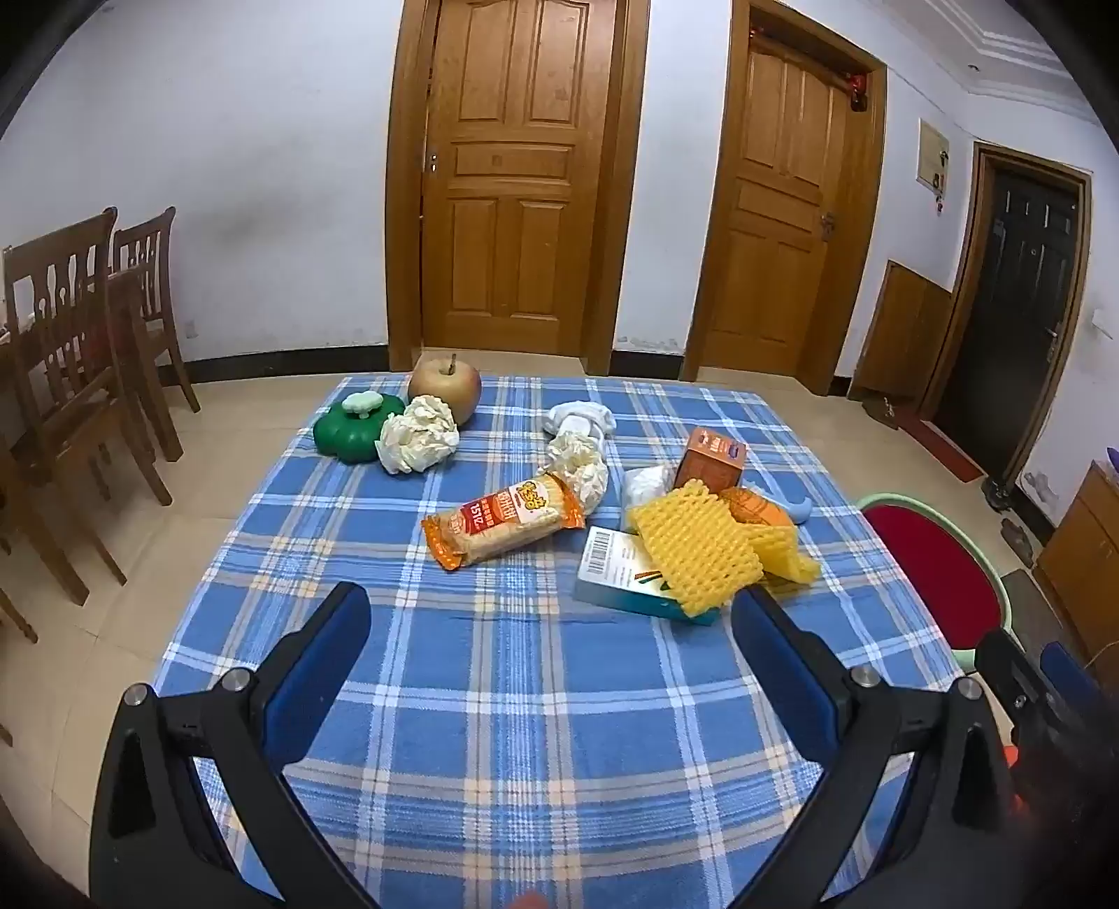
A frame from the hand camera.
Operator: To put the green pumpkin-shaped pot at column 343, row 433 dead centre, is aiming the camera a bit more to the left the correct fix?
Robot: yes
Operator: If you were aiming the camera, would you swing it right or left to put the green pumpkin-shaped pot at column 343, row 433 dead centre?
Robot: left
